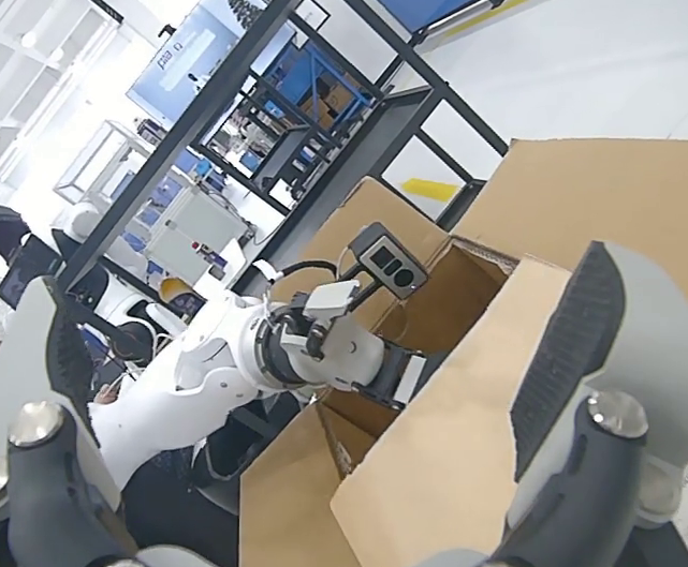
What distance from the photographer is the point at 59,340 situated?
0.100m

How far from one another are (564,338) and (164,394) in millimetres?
477

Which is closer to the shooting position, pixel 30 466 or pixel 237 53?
pixel 30 466

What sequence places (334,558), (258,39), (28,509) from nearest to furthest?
(28,509)
(334,558)
(258,39)

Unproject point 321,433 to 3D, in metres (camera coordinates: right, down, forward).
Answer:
(-0.024, 0.144, 0.498)

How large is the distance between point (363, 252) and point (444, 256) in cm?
13.9

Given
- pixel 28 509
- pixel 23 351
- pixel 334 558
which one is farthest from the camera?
pixel 334 558

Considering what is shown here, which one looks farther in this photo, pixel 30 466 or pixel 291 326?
pixel 291 326

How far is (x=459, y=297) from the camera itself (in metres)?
0.555

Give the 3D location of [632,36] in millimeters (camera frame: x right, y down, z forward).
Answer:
(1152, -962, 1966)

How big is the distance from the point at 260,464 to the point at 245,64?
0.712 meters

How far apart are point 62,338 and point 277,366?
33.7 centimetres

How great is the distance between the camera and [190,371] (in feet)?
1.626

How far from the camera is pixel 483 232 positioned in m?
0.494

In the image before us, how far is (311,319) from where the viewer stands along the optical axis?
1.199 ft

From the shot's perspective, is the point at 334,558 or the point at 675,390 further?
the point at 334,558

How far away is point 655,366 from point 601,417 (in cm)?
1.3

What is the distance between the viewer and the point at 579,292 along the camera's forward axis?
3.66 inches

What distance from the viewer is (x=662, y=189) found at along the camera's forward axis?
13.12 inches

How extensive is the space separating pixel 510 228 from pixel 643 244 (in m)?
0.142

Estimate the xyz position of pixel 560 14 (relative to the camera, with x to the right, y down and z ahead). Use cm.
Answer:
(115.9, -141.3, 264.0)

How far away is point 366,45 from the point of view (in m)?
3.868

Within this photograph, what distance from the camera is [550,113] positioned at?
2.092 m
